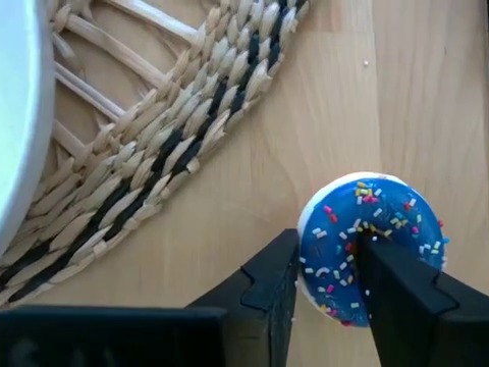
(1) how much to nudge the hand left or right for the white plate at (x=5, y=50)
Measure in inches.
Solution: left: 3.5
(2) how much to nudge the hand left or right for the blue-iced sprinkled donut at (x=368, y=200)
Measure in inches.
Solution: right: 0.5
